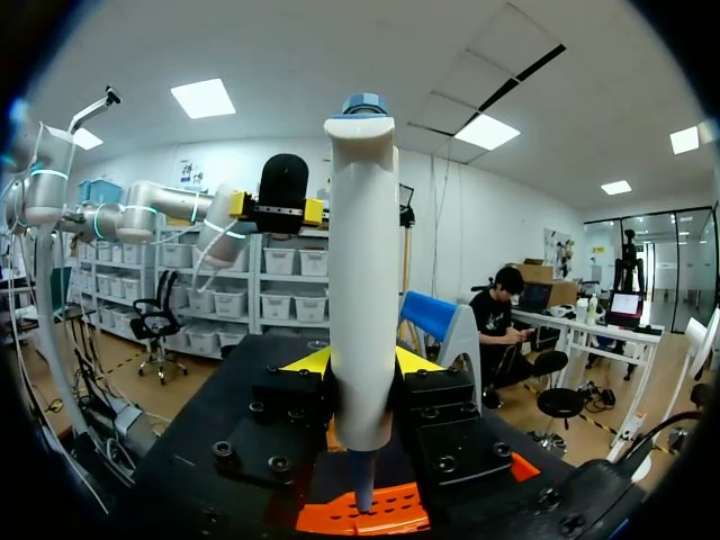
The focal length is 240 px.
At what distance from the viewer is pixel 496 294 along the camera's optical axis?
1.54 m

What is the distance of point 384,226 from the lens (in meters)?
0.08

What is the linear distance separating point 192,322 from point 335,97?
2.75m

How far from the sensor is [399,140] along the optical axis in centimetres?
263.0

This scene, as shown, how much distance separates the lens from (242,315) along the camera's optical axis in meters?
1.98

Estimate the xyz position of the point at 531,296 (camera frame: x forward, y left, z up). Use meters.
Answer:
(1.827, -1.577, -0.322)

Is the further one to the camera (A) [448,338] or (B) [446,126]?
(B) [446,126]

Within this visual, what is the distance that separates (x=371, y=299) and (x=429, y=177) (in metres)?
3.18

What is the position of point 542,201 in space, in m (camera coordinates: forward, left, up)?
(3.442, -3.352, 1.137)

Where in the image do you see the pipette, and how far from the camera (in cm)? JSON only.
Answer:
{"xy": [362, 293], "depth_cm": 7.7}

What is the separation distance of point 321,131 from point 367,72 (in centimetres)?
112.2

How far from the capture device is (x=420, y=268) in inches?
112.00

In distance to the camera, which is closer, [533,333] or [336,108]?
[336,108]

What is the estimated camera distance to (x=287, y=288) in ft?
7.59

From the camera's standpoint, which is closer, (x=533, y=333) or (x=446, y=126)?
(x=446, y=126)

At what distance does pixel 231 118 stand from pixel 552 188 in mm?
5091

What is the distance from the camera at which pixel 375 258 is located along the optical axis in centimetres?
7.7

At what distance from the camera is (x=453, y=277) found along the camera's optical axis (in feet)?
9.72
